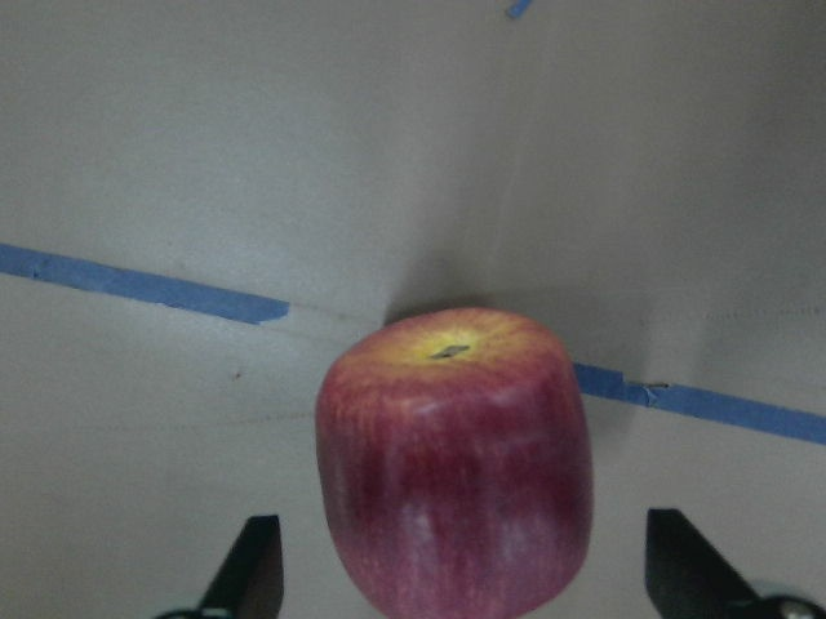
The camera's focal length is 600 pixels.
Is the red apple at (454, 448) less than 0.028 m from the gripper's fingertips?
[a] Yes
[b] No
b
